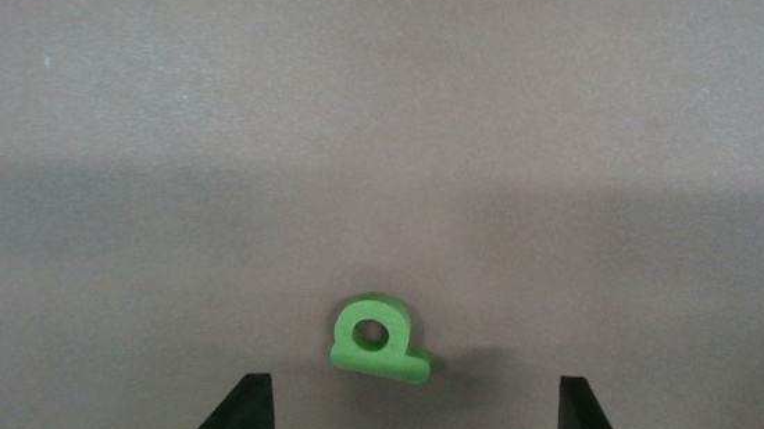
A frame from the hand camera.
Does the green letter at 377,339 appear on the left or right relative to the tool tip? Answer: With respect to the fingers, the green letter at 377,339 is located on the left.
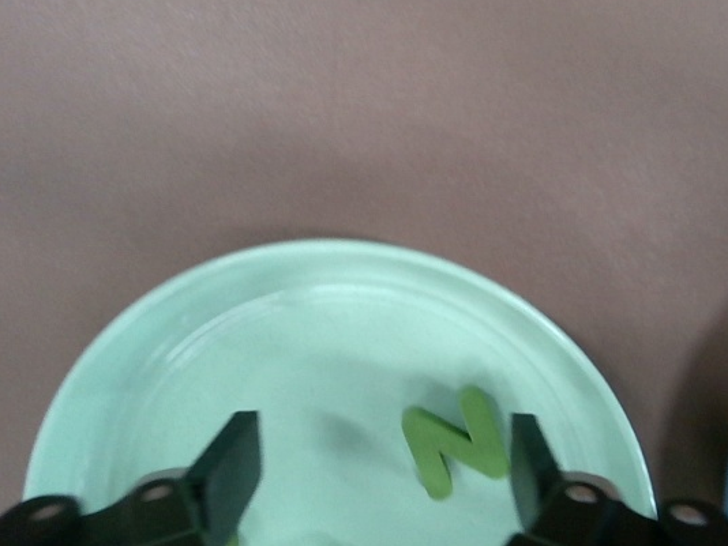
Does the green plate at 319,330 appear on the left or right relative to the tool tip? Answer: With respect to the fingers, the green plate at 319,330 is located on the left.
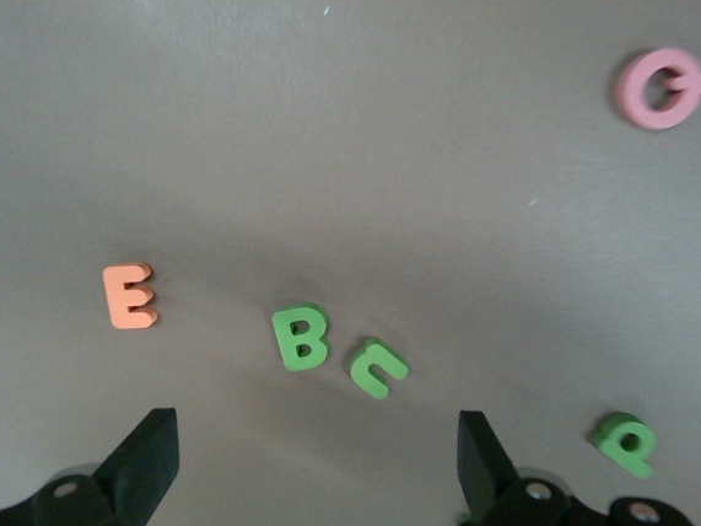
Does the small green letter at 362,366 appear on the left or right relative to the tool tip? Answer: With respect to the fingers, the small green letter at 362,366 is located on the right.
